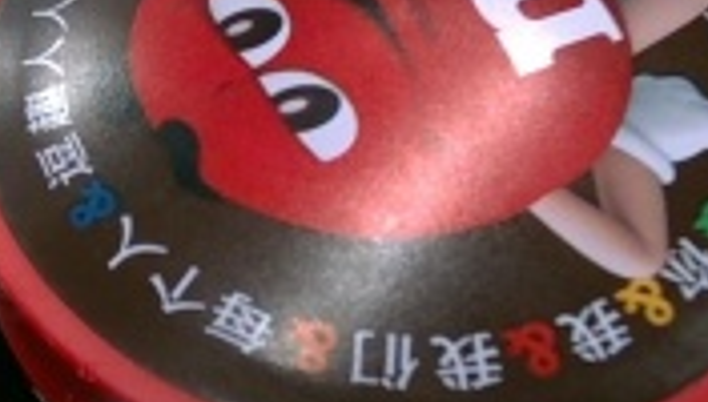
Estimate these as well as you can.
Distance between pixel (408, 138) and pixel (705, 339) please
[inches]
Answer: 1.0
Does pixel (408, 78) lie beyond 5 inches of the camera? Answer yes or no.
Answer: no
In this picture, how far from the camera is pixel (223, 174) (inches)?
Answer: 2.5
